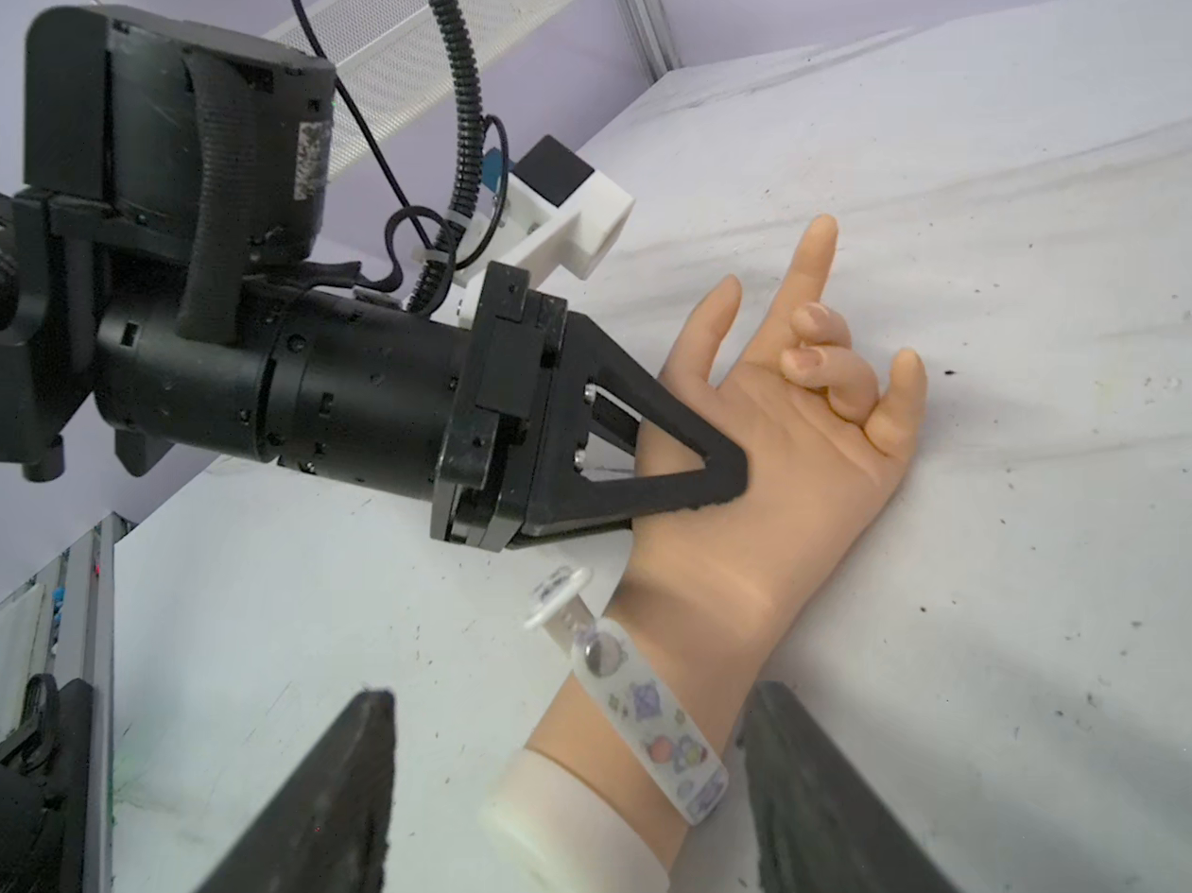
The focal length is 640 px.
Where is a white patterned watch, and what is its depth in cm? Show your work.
Pixel: (647, 731)
Edge pixels: (544, 583), (721, 799)
Span in the image = √((721 − 544)² + (799 − 583)²) = 279 px
Real span ≈ 7.0 cm
Depth = focal length × real span / span in the image = 640 × 7.0 / 279 = 16.1 cm
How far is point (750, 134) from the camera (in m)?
0.520
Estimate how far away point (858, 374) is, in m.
0.224
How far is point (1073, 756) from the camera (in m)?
0.158
